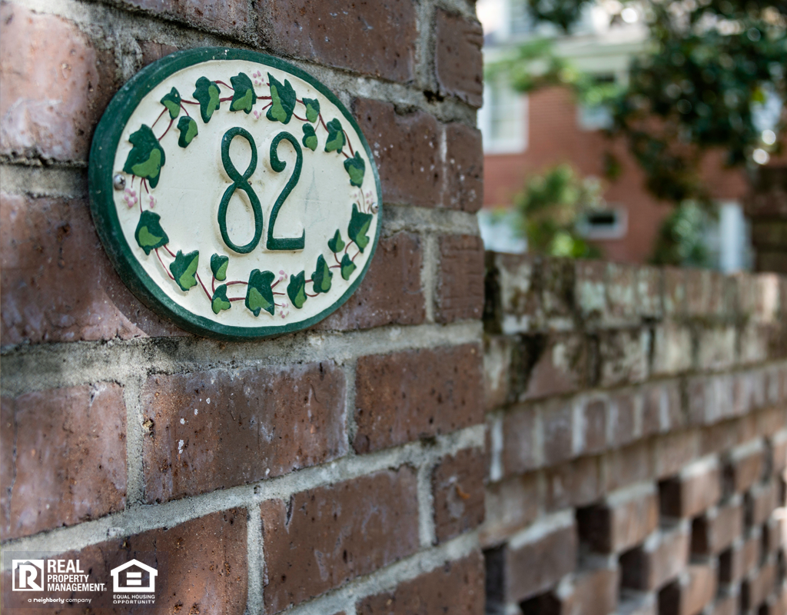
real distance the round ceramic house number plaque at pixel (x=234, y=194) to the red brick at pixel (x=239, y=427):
0.128 m.
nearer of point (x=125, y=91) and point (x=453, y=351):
Point (x=125, y=91).
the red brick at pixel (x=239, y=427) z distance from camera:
0.635 m.
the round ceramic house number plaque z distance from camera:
0.616 m.
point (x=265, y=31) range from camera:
0.646 m.
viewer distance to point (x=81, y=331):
0.566 m.
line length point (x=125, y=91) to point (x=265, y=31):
0.108 m.
